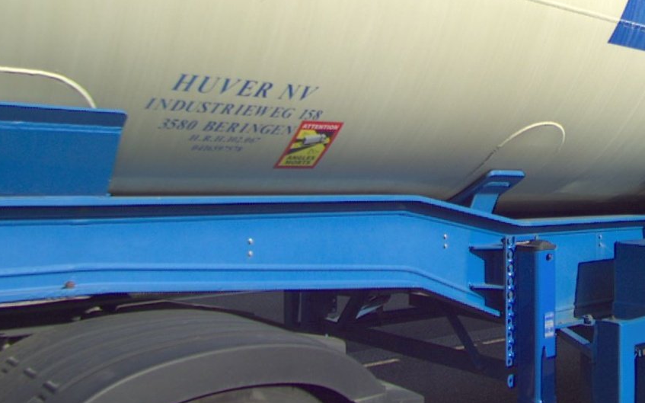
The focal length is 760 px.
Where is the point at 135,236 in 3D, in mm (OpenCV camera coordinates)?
(-573, 103, 2396)

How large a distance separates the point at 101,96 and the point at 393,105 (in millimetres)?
1000

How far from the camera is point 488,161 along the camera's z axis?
3.21 m

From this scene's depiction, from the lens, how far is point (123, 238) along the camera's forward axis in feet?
7.74

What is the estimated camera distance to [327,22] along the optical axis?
7.56ft

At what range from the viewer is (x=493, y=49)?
2694 millimetres

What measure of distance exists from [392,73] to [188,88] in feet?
2.33

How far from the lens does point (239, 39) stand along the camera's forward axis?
2.17 meters

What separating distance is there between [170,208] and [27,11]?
2.63 ft

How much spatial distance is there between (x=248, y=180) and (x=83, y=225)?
0.61 metres

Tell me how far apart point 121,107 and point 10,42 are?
1.15ft

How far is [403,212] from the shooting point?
3.04 meters

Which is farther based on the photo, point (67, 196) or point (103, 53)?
point (67, 196)

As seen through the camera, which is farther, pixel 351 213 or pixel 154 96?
pixel 351 213

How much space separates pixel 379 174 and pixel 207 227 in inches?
30.5

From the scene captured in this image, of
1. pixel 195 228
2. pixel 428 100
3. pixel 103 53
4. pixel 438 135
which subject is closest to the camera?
pixel 103 53

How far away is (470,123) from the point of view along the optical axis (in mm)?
2913

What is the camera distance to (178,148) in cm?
238

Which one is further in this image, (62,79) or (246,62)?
(246,62)

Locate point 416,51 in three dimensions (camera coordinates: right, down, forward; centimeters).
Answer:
(32, -49, 254)

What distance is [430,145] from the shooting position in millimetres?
2926

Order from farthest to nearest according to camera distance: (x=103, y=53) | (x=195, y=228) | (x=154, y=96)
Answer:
(x=195, y=228) → (x=154, y=96) → (x=103, y=53)

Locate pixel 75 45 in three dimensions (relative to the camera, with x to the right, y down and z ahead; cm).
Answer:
(-62, -38, 196)
